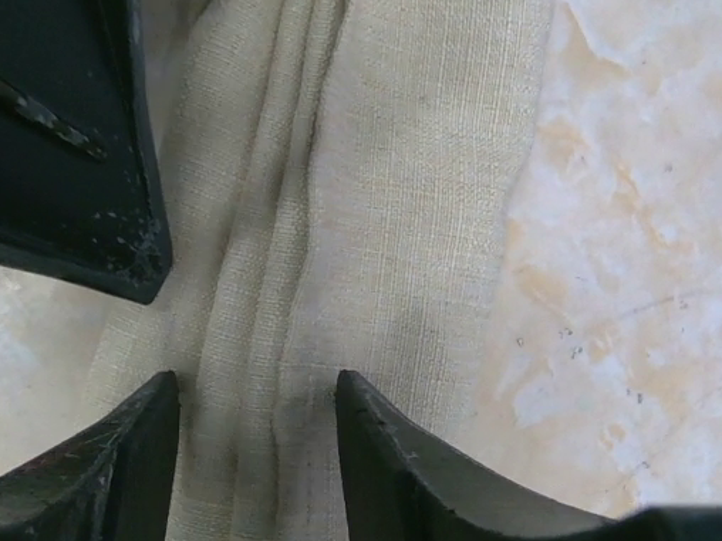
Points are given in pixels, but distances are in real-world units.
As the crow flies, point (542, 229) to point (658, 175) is 4.2 centimetres.
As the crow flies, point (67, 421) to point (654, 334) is 17.5 centimetres.
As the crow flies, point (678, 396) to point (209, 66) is 17.4 centimetres.
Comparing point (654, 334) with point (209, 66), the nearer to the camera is point (209, 66).
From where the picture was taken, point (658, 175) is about 19.9 centimetres away.
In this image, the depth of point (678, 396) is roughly 20.7 centimetres.
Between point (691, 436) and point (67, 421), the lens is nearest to point (67, 421).
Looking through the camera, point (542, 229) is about 18.7 centimetres away.
